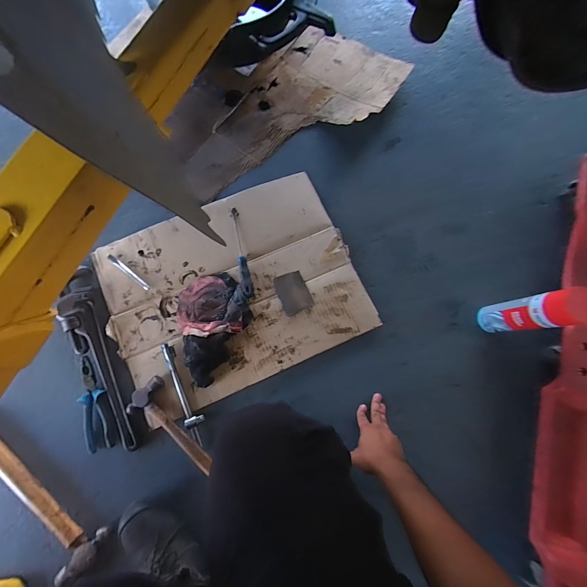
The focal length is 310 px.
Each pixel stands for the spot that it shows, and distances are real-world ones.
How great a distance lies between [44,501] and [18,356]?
1.604ft

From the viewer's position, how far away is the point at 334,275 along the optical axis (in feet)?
2.439

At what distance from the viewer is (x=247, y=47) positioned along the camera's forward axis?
841 millimetres

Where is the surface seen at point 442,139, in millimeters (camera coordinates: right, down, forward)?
(444, -459, 910)

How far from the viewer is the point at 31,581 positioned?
0.612m

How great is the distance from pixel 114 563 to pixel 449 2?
1.039m

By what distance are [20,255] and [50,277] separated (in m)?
0.043

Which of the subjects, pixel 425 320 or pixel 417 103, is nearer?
pixel 425 320

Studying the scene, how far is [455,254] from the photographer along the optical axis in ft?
2.790

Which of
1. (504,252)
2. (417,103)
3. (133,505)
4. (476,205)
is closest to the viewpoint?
(133,505)

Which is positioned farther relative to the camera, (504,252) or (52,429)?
(504,252)

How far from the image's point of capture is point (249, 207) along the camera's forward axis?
74.7 centimetres

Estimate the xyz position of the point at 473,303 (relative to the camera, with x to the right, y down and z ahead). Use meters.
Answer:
(0.464, 0.027, 0.787)

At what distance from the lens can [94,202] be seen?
1.188 ft

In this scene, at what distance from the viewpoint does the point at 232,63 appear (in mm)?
859

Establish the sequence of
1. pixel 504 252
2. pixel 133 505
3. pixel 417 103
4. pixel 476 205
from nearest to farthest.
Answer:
pixel 133 505 < pixel 504 252 < pixel 476 205 < pixel 417 103

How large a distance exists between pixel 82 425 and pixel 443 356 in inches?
32.80

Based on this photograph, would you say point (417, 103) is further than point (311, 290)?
Yes

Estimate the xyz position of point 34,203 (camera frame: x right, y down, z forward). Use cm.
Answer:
(-27.2, -9.5, 32.1)

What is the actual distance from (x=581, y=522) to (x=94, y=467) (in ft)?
4.120

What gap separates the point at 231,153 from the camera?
80.1 cm

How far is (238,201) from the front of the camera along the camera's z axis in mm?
751

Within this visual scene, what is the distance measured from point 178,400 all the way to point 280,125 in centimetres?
73.8
